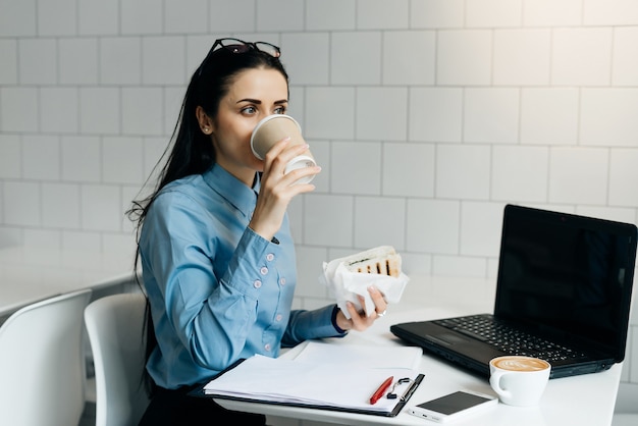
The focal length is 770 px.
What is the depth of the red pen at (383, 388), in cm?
115.0
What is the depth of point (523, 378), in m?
1.14
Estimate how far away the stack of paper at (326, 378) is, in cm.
122.2
